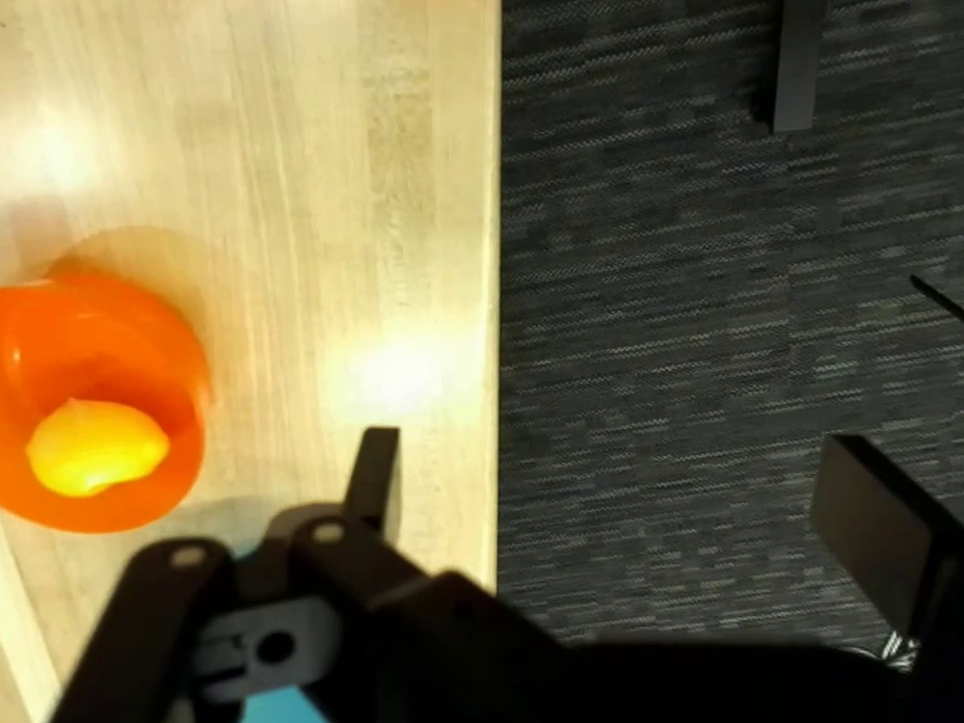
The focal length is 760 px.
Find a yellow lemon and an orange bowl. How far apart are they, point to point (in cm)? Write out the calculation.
Yellow lemon: at (100, 445), depth ≈ 33.0 cm
Orange bowl: at (58, 339), depth ≈ 34.5 cm
Difference in the image plane ≈ 5.3 cm
Depth difference = 34.5 - 33.0 = 1.5 cm
Straight-line distance = √(difference in the image plane² + depth difference²) = √(5.3² + 1.5²) = 5.5 cm
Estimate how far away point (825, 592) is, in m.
1.82
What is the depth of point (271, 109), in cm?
30.2
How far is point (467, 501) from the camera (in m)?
0.39
